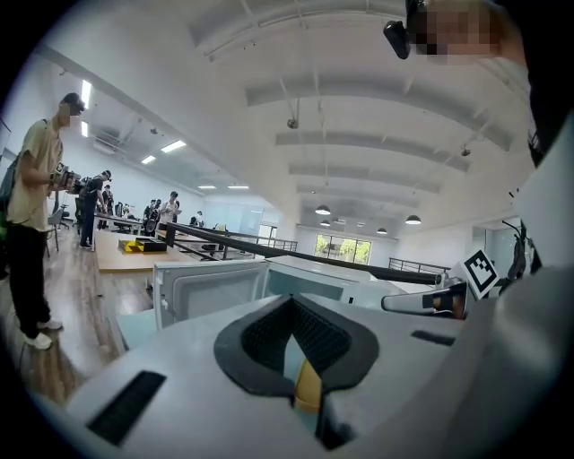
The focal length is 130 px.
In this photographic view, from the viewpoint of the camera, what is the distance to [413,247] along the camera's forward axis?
478.3 centimetres

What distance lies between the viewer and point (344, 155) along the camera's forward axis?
339.4 centimetres

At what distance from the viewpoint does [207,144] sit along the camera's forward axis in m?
1.683

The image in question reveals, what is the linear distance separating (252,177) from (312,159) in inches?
80.58

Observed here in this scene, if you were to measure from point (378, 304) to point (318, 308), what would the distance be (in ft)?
1.279

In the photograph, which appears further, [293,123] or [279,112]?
[279,112]

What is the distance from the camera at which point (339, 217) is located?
19.432 ft

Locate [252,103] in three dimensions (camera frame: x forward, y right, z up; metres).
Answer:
(2.037, -0.699, 2.427)

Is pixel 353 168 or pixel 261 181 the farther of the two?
pixel 353 168

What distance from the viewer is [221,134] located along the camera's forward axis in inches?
71.85

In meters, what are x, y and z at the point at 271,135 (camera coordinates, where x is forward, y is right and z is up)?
(3.105, -0.443, 2.395)

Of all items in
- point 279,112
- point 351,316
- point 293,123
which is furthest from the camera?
point 279,112

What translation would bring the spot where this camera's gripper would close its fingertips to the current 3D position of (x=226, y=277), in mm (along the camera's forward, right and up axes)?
(233, -179, -84)

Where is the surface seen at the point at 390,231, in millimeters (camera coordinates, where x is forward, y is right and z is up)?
(5467, 4778, -179)

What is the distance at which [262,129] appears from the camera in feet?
9.034

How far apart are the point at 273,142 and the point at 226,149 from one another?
1.718 metres

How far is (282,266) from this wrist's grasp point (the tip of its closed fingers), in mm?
386

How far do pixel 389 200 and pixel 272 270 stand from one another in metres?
5.861

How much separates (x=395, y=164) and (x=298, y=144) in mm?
2848

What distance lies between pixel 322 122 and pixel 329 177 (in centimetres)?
236.0

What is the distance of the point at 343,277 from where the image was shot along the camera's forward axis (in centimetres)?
43.4

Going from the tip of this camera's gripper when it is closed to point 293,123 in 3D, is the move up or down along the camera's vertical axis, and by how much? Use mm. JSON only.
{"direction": "up", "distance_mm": 1706}

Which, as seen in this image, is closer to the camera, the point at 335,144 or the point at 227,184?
the point at 335,144

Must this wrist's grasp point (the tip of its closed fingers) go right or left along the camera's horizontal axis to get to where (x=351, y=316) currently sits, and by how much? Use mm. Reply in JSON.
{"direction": "right", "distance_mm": 30}

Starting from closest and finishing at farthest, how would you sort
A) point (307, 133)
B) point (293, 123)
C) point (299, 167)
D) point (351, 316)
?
1. point (351, 316)
2. point (293, 123)
3. point (307, 133)
4. point (299, 167)

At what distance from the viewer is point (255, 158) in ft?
9.330

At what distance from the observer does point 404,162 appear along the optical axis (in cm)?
287.6
